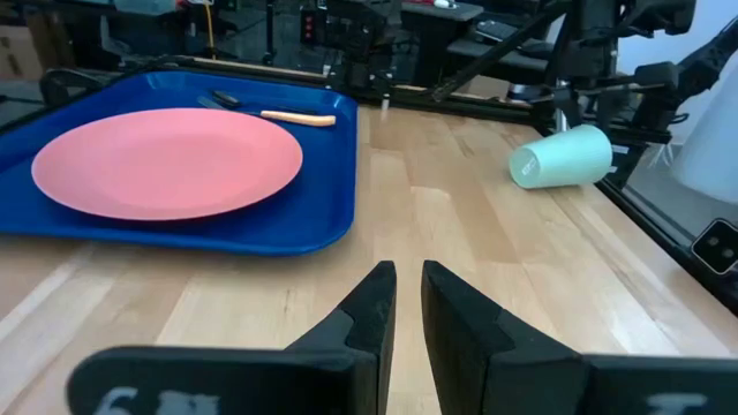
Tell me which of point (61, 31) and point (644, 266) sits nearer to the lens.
point (644, 266)
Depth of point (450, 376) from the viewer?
about 7.7 cm
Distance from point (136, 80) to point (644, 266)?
about 75.1 cm
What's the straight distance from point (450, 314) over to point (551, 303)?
about 28.9 cm
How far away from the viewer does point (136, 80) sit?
about 59.7 cm
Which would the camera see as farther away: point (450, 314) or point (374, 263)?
point (374, 263)
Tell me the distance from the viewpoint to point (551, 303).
about 32.1 cm
